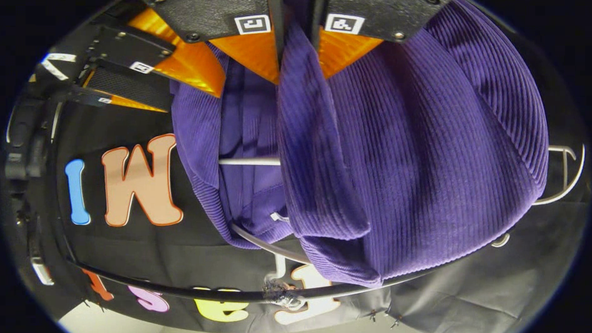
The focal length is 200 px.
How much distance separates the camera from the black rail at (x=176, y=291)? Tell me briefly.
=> I'd estimate 17.1cm.
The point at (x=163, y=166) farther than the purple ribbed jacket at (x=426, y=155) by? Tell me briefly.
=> My estimate is 37.8cm.
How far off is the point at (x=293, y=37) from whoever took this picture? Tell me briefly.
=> That's 8.0cm.
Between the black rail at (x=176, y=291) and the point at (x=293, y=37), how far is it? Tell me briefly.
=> About 30.7cm, straight-line.
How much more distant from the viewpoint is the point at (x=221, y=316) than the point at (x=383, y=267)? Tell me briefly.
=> Around 40.3cm deeper.
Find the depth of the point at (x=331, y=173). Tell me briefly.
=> The point at (x=331, y=173) sits about 7.7cm away.
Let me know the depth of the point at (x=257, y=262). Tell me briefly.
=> About 52.3cm from the camera.
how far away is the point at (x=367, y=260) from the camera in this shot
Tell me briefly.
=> Depth: 9.3cm.
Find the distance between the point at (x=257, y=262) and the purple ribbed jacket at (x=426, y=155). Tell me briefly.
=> I'd say 57.7cm.
